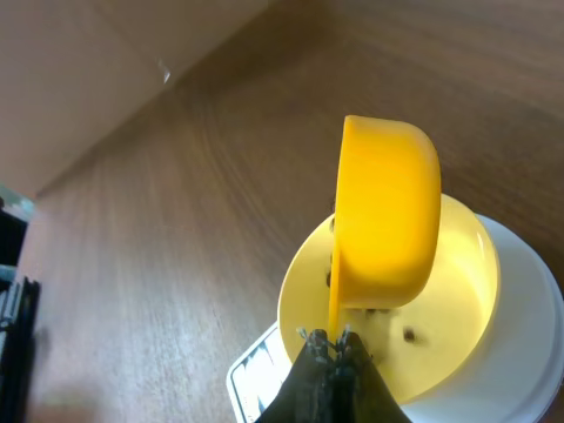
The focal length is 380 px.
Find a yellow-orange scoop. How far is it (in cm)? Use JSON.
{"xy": [388, 168], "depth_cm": 10.4}
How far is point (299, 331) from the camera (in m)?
0.211
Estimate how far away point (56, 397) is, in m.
0.393
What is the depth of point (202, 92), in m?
0.709
